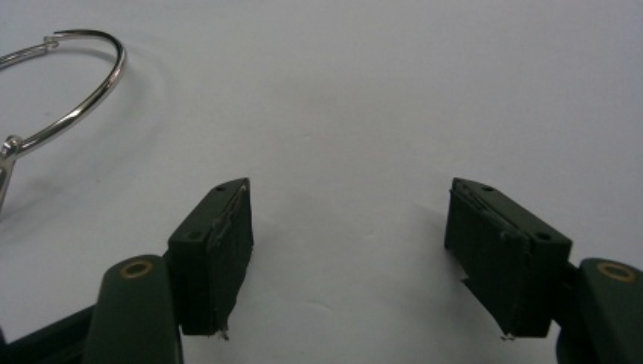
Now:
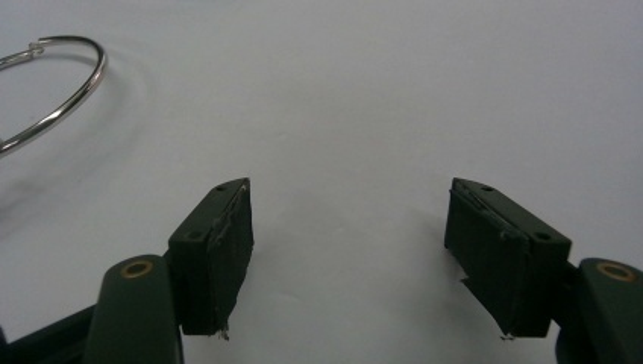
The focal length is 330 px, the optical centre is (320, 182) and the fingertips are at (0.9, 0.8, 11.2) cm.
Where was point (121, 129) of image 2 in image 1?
[140, 128]
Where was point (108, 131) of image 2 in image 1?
[127, 130]
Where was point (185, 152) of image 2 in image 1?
[204, 152]
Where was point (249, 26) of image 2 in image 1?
[266, 23]
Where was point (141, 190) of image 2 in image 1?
[160, 191]
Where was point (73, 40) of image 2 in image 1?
[90, 34]
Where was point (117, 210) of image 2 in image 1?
[135, 211]
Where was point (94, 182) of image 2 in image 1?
[113, 183]
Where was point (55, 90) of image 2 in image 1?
[71, 86]
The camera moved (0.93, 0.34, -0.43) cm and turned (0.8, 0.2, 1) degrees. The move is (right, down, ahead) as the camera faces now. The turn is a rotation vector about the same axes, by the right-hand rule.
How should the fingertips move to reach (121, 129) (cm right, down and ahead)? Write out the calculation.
In image 1: (140, 128)
Lens distortion: small
Without the rotation = (140, 128) rotated by (-0.8, -0.2, -1) degrees = (138, 136)
Parallax in x = 138 − 121 = 17 px
Pixels from centre = 138 − 320 = -182 px
Depth = (focal length × move right − pixels from centre × move ahead) ÷ parallax = (330 × 0.93 − (-182) × (-0.43)) ÷ 17 = (306.9 − 78.26) ÷ 17 = 228.64 ÷ 17 = 13.4 cm
Right of the camera = (x − centre x) × depth ÷ focal length = (121 − 320) × 13.4 ÷ 330 = -8.1 cm
Down from the camera = (y − centre y) × depth ÷ focal length = (129 − 182) × 13.4 ÷ 330 = -2.2 cm
Offset = (right, down, depth) − fingertips = (-8.1, -2.2, 13.4) − (0.9, 0.8, 11.2) = (-9.0, -3.0, 2.2) cm
Between the fingers? no
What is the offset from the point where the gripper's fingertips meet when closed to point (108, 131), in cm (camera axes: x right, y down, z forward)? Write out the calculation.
In image 1: (127, 130)
Lens distortion: small
Without the rotation = (127, 130) rotated by (-0.8, -0.2, -1) degrees = (125, 138)
Parallax in x = 125 − 108 = 17 px
Pixels from centre = 125 − 320 = -195 px
Depth = (focal length × move right − pixels from centre × move ahead) ÷ parallax = (330 × 0.93 − (-195) × (-0.43)) ÷ 17 = (306.9 − 83.85) ÷ 17 = 223.05 ÷ 17 = 13.1 cm
Right of the camera = (x − centre x) × depth ÷ focal length = (108 − 320) × 13.1 ÷ 330 = -8.4 cm
Down from the camera = (y − centre y) × depth ÷ focal length = (131 − 182) × 13.1 ÷ 330 = -2.0 cm
Offset = (right, down, depth) − fingertips = (-8.4, -2.0, 13.1) − (0.9, 0.8, 11.2) = (-9.3, -2.8, 1.9) cm
Between the fingers? no
